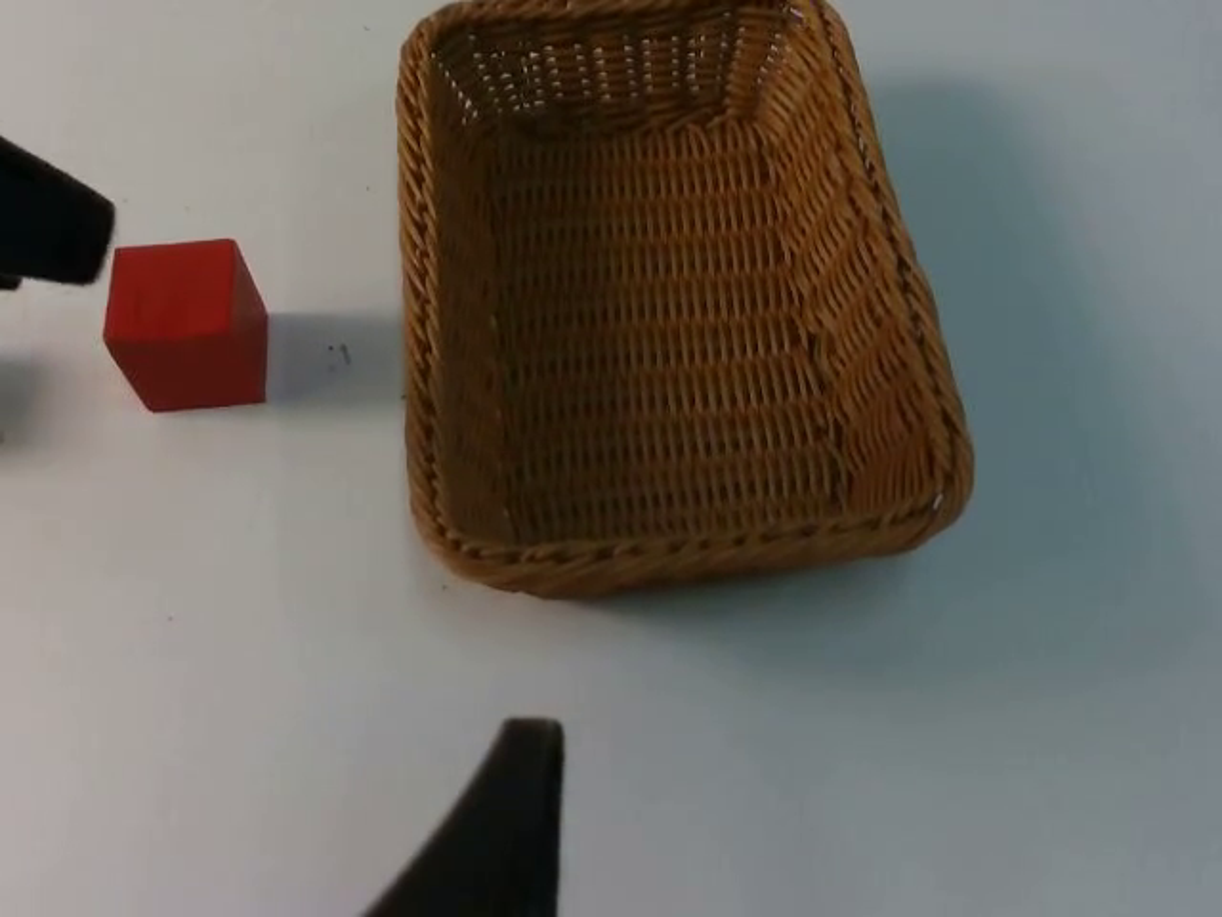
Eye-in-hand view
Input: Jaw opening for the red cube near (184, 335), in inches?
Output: 2.8
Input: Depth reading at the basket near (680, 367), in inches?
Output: 20.0
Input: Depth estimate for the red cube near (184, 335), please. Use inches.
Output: 18.2
